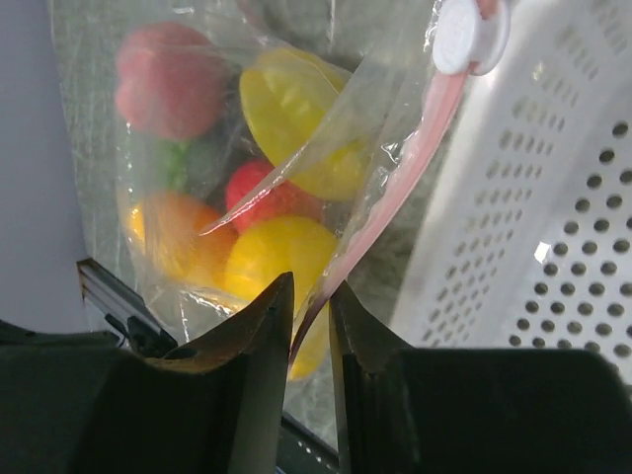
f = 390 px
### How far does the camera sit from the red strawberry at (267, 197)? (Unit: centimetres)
23.3 centimeters

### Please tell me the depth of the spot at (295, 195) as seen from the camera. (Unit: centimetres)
23.0 centimeters

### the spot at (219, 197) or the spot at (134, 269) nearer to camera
the spot at (219, 197)

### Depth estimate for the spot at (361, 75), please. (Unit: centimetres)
23.3 centimeters

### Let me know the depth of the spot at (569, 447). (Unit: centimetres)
2.9 centimeters

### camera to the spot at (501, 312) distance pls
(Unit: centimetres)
20.9 centimeters

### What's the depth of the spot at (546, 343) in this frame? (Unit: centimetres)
20.7 centimeters

